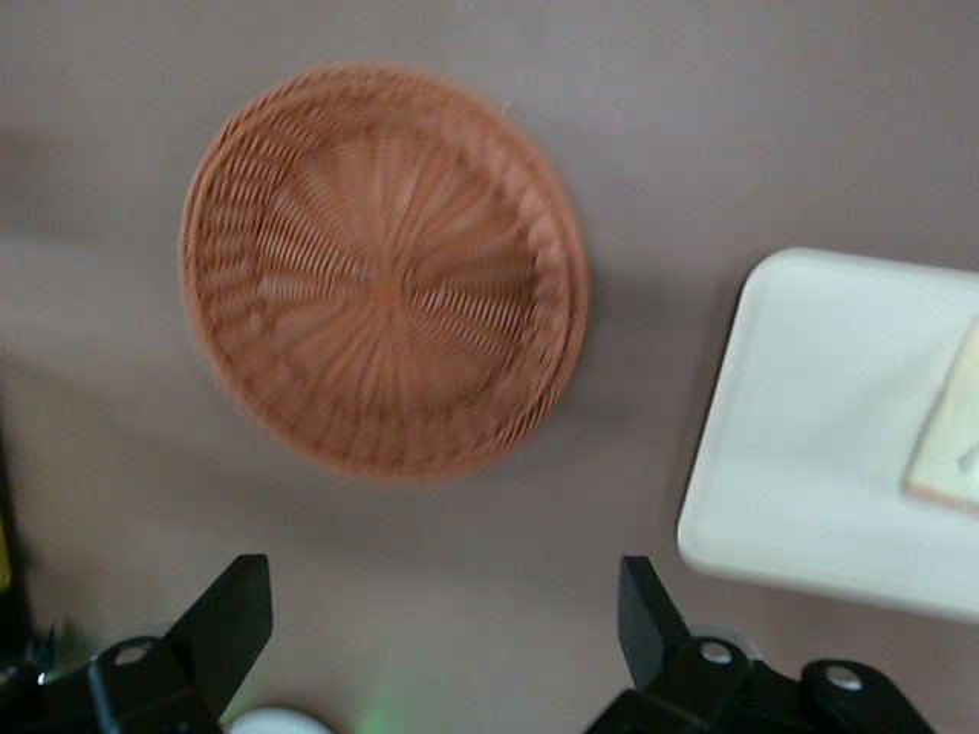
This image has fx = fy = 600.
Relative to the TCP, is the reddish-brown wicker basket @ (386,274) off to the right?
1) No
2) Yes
1
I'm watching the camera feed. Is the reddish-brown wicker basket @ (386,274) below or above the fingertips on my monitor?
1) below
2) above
2
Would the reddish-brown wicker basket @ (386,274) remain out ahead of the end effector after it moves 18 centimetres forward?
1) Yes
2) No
1
